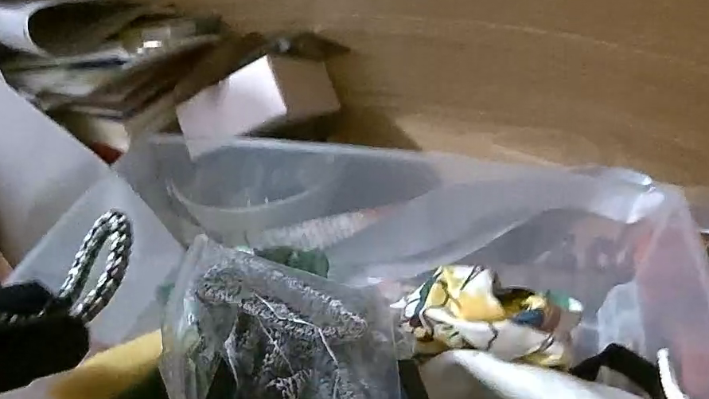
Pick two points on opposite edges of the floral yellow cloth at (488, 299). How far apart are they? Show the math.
Actual size ≈ 2.0 cm
Edges: (483, 350), (492, 270)
Apparent size = sqrt((492 - 483)^2 + (350 - 270)^2) = 81 px
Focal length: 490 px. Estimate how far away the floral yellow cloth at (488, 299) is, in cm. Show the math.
Distance = focal length * actual size / apparent size = 490 * 2.0 / 81 = 12.1 cm
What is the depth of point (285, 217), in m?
0.260
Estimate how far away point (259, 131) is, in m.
0.263
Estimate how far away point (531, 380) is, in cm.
11.0
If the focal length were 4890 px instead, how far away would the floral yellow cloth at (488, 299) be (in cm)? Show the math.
Distance = focal length * actual size / apparent size = 4890 * 2.0 / 81 = 120.7 cm
